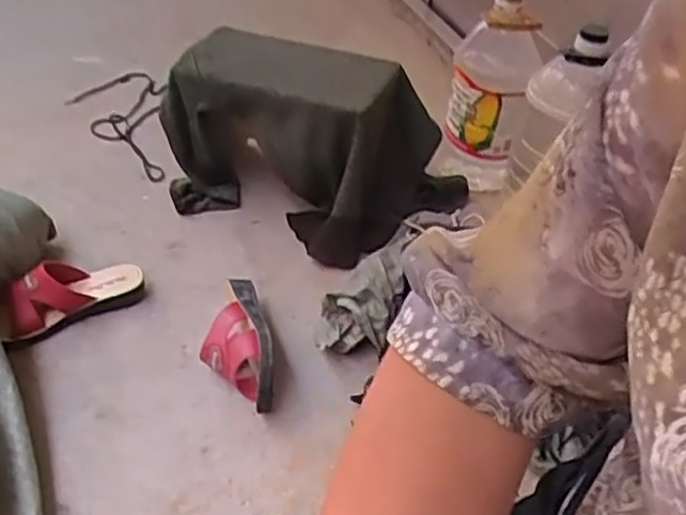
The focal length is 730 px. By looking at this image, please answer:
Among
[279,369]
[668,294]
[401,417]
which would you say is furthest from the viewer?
[279,369]

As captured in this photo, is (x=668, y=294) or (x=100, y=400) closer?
(x=668, y=294)

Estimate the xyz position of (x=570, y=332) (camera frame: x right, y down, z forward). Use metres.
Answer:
(0.085, 0.028, 0.272)

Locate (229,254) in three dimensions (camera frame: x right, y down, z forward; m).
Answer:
(-0.197, -0.005, 1.258)

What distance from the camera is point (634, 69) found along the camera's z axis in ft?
0.832

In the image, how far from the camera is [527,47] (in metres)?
1.266

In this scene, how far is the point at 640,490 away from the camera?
1.101 ft

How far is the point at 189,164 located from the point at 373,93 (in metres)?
0.387

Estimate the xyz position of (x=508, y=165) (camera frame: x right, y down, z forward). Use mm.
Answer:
(305, -171, 1342)

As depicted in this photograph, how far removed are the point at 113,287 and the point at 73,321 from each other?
0.076 metres

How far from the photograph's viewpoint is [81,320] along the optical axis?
107.4 centimetres

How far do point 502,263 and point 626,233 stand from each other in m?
0.058

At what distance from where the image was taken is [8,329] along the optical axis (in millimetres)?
1045

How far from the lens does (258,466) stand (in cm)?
90.2

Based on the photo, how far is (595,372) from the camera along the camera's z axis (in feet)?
0.931

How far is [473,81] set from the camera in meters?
1.339

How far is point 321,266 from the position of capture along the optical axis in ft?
3.983

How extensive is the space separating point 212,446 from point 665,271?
0.794 metres

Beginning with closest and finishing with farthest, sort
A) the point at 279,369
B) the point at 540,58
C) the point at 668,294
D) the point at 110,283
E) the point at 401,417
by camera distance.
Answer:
the point at 668,294
the point at 401,417
the point at 279,369
the point at 110,283
the point at 540,58

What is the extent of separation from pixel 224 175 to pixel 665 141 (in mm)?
1255

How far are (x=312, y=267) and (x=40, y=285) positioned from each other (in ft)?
1.395

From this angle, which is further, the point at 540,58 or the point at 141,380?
the point at 540,58

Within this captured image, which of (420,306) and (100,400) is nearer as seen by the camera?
(420,306)
